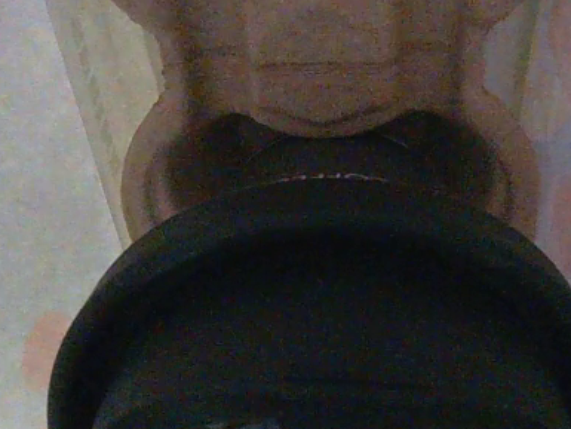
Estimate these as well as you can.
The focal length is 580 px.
Compute the depth of the takeout coffee @ [331, 349] in camera coordinates. (in mm) Roughly is fine. Leave out the unit. 64
From where this photo was taken, how far away is pixel [316, 365] in mm? Roughly is fine. Leave out the unit. 63
Would you say pixel [196, 279] is behind pixel [17, 80], depth-wise, from the camera's view? No.
Measure the straight-line distance from pixel [272, 230] to the takeout coffee @ [331, 349]. (in mm) Roughly is fine. Leave out the unit. 19
Pixel [272, 230] — depth in mm? Roughly is fine. Leave out the unit. 76
Could you estimate how far pixel [254, 95] is from the camera in mm? Roughly is fine. Leave out the unit. 124
Say how much deeper pixel [143, 189] sits than pixel [356, 394]. (in mm) Roughly is fine. Leave out the unit. 77
